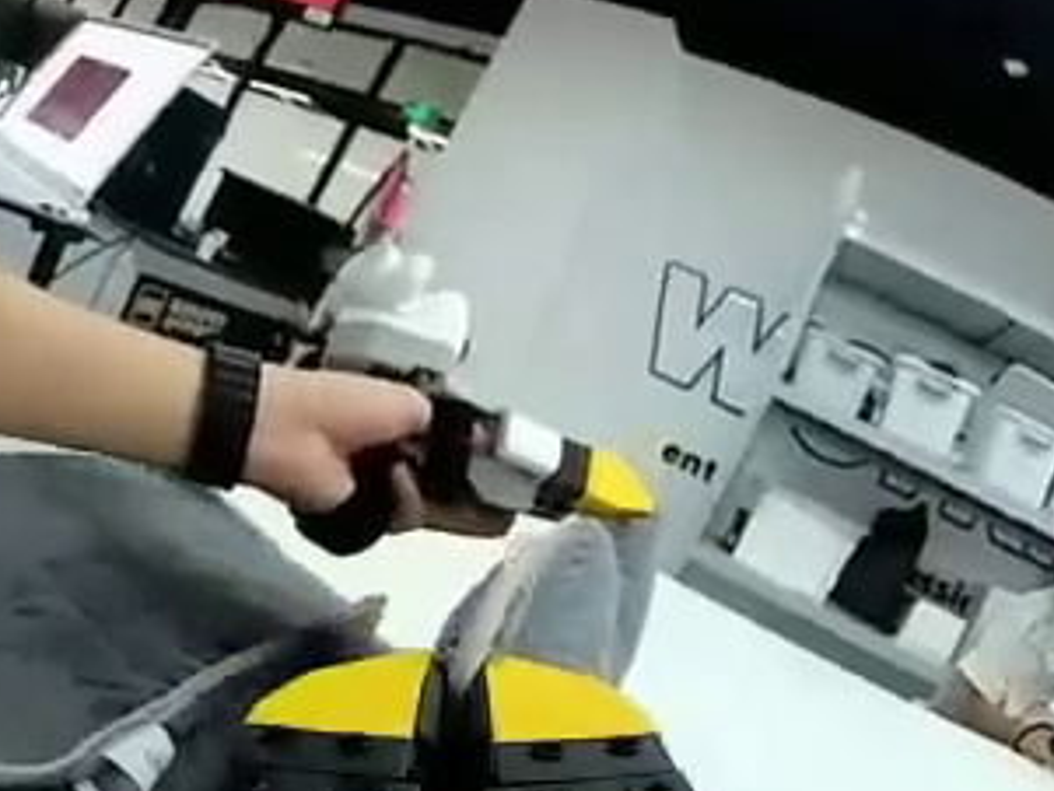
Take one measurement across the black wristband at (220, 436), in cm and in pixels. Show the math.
True size ≈ 6.0 cm
Endpoints: (212, 486), (236, 351)
Size in pixels = √((236 - 212)² + (486 - 351)²) = 137 px
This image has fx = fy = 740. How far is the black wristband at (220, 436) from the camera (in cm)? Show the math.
Depth = focal length · true size / size in pixels = 740 · 6.0 / 137 = 32.4 cm
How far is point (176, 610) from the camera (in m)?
0.341
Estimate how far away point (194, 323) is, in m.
2.593
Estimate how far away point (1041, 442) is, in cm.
169.6
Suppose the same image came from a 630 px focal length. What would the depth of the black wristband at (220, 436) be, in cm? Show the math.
Depth = focal length · true size / size in pixels = 630 · 6.0 / 137 = 27.6 cm
